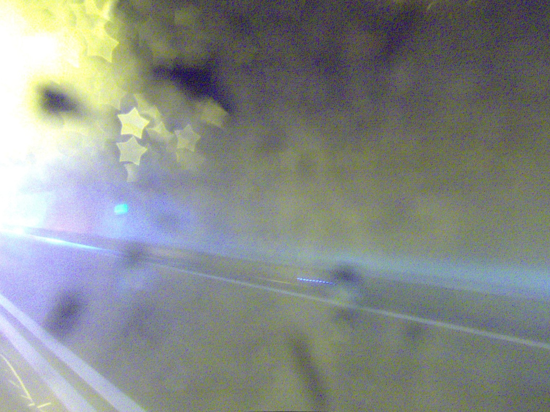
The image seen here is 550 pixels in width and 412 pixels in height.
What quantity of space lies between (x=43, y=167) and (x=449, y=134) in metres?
24.5

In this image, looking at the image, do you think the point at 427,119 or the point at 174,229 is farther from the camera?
the point at 174,229

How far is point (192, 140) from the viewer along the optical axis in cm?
1078

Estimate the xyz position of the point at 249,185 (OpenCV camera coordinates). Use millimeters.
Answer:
(-674, -545, 9311)

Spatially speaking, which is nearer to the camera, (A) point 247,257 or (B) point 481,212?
(B) point 481,212

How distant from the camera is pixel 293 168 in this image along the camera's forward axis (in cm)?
819

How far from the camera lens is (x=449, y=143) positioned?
5716mm

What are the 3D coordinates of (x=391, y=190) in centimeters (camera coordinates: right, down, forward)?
(223, -29, 647)

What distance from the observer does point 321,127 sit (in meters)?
7.51

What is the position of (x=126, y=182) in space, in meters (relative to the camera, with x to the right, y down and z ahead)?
(-6.22, -0.98, 14.67)

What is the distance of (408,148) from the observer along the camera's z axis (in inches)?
245

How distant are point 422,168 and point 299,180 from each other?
9.55 ft

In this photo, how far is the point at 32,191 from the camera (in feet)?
85.7

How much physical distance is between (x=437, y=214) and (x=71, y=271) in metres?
8.29

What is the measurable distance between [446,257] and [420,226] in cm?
67

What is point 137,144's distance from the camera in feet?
43.4

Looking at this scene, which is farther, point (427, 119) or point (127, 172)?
point (127, 172)

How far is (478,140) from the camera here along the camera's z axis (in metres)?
5.44

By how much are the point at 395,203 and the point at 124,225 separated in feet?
39.5

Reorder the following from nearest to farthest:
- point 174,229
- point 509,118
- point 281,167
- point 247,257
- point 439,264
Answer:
point 509,118 → point 439,264 → point 281,167 → point 247,257 → point 174,229

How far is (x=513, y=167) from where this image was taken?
16.8 feet

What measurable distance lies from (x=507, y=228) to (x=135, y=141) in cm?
1240

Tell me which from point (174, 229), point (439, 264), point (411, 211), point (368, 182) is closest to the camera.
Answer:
point (439, 264)
